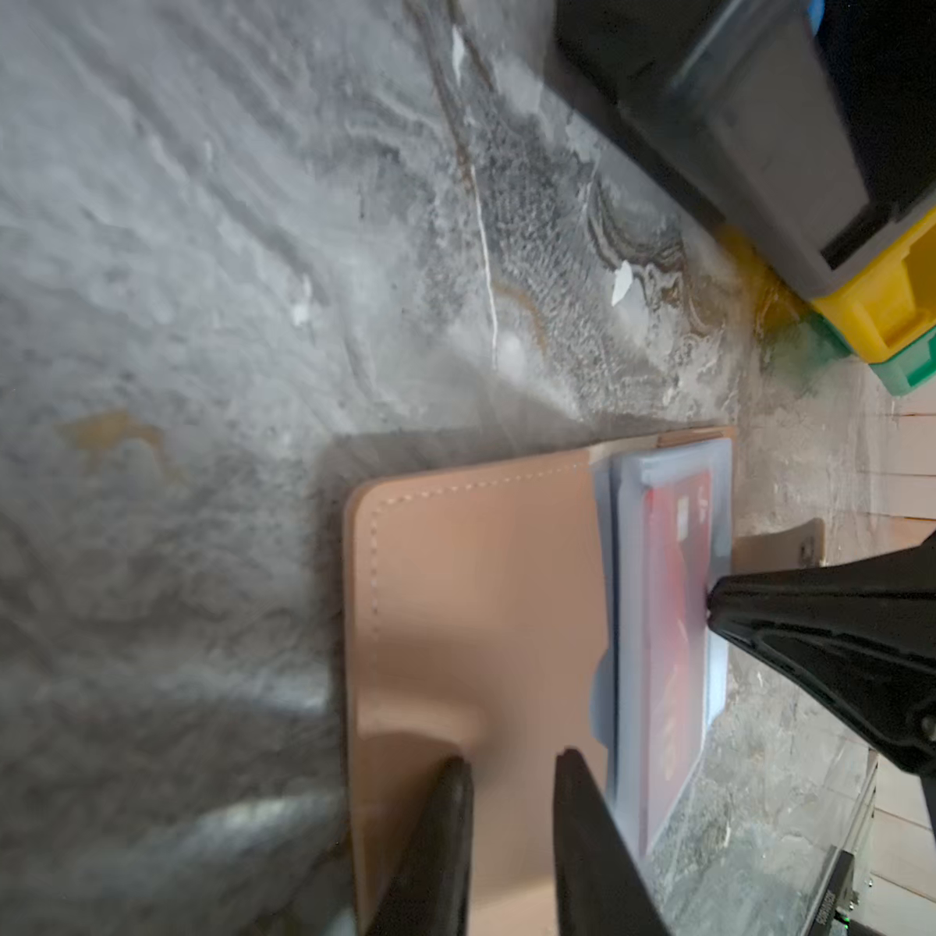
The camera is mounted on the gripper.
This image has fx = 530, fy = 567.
Relative to where the gripper currently aims, the tan cover at [482, 583] lies 0.4 centimeters left and 2.7 centimeters up.
To be level with the tan cover at [482, 583], the gripper must still advance 1.9 centimeters.
